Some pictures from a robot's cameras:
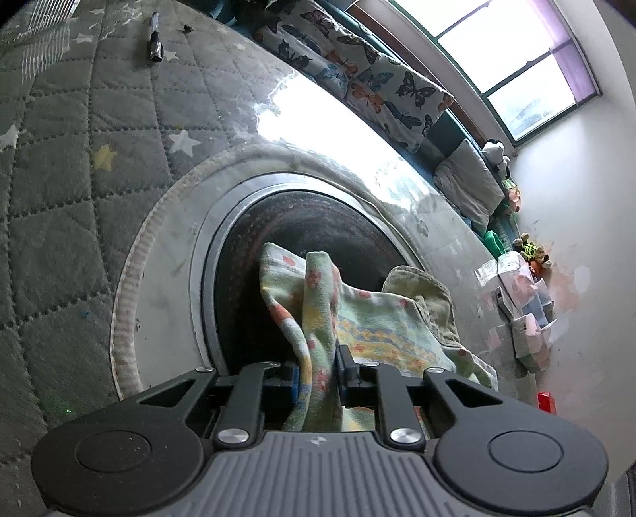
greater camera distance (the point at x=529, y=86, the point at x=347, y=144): The point at x=529, y=86.
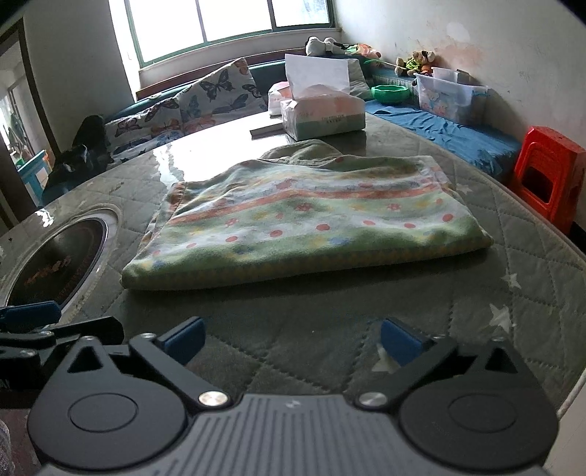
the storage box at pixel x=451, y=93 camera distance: 115.7 cm.
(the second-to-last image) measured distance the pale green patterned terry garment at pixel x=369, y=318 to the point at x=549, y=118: 342.8 cm.
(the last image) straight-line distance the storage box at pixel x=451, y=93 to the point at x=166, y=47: 255.1 cm.
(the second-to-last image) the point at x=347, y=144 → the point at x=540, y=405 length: 159.0 cm.
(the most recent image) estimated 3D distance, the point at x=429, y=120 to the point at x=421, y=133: 24.1 cm.
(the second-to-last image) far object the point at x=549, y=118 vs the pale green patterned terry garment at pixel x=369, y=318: The point at x=549, y=118.
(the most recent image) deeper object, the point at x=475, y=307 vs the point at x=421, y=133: The point at x=421, y=133.
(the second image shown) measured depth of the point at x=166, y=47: 190.9 cm.
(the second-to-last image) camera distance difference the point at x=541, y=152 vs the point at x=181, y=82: 189.6 cm.
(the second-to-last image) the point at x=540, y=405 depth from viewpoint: 112.6 cm.
